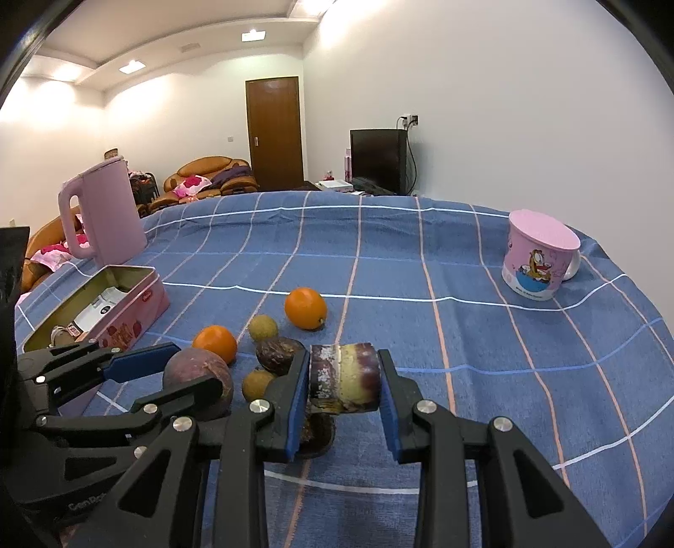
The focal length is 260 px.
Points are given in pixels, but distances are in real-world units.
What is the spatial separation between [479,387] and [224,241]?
41.0cm

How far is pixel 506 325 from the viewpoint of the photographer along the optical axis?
8.66 inches

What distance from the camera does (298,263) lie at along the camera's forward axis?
13.24 inches

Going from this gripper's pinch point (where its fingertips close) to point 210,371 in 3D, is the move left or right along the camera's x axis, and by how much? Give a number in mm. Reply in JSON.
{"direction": "left", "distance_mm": 77}

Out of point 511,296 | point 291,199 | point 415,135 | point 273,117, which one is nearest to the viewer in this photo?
point 511,296

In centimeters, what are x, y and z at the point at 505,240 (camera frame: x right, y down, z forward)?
(24.7, -7.3, 32.3)

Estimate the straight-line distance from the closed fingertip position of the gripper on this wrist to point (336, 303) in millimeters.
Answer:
134

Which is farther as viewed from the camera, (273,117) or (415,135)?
(273,117)

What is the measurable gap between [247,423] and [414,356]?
15.6 centimetres

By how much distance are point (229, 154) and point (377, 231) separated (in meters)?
4.25

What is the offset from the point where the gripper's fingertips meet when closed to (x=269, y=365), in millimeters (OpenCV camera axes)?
(-51, 16, 43)

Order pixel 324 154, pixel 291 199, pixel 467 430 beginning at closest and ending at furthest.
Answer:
pixel 467 430, pixel 291 199, pixel 324 154

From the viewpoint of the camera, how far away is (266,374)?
16.4 cm

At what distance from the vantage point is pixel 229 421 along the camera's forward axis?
6.6 cm

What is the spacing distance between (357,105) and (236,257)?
2.36m

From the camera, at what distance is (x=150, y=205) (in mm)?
2738

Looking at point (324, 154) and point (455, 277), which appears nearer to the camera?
point (455, 277)

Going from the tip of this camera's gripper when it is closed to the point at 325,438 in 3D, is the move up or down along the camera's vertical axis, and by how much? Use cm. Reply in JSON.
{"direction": "down", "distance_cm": 4.7}

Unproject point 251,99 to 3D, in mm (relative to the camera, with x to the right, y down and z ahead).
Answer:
(-1436, -3098, 3199)

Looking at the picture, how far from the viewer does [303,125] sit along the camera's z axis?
3.75 metres

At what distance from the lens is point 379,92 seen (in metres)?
1.59

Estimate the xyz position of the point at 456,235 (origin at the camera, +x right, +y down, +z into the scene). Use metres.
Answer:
(0.168, -0.079, 0.341)

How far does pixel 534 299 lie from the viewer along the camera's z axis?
0.822ft

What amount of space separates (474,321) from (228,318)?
244 mm

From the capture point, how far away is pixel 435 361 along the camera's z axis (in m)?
0.19

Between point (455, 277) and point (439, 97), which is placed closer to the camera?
point (455, 277)

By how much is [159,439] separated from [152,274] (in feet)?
0.82
